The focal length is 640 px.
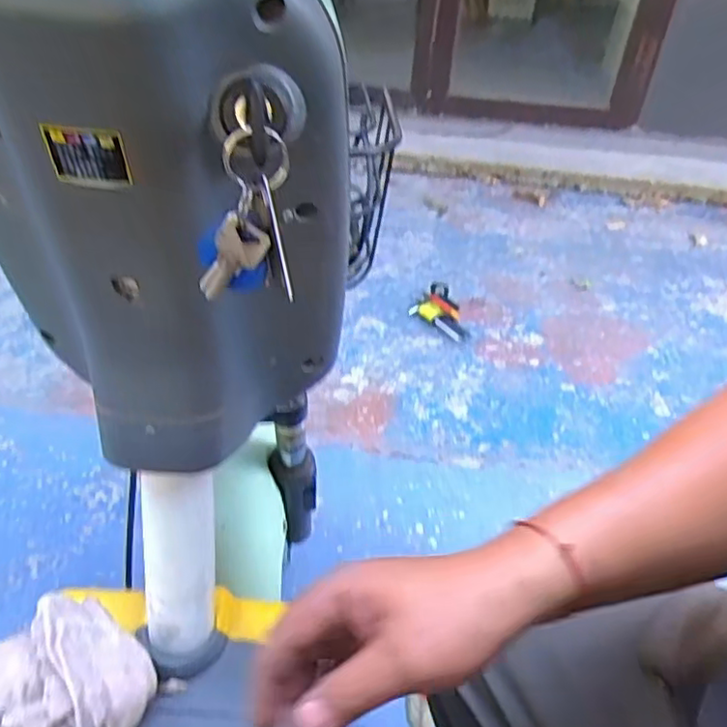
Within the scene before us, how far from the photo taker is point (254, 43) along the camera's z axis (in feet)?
0.860

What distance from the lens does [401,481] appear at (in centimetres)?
108.2

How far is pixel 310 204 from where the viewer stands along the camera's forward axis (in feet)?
1.104

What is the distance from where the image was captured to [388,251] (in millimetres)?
1687

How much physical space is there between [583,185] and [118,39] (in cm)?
207.7

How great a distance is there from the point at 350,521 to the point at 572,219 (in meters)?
1.305

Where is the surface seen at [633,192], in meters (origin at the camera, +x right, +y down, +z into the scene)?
(0.873, -0.551, 2.076)

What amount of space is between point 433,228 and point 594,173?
691 mm

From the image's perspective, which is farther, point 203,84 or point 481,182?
point 481,182

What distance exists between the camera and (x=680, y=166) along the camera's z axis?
86.15 inches

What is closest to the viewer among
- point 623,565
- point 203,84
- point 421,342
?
point 203,84

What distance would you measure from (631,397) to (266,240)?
1193 mm

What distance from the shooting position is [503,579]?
0.340 metres

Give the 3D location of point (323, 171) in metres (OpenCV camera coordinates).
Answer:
(-0.020, -0.097, 0.326)

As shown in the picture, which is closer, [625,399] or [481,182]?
[625,399]

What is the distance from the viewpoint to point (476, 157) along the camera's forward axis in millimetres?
2184

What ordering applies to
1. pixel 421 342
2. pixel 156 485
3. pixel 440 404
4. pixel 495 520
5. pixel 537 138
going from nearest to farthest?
pixel 156 485
pixel 495 520
pixel 440 404
pixel 421 342
pixel 537 138

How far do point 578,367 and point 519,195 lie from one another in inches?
32.65

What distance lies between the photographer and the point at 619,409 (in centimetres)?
126.9

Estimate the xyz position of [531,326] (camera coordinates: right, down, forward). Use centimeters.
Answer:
(38.4, -8.5, 147.3)

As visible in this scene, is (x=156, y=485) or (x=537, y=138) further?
(x=537, y=138)

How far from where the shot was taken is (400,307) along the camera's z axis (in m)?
1.486

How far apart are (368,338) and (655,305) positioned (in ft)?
2.407
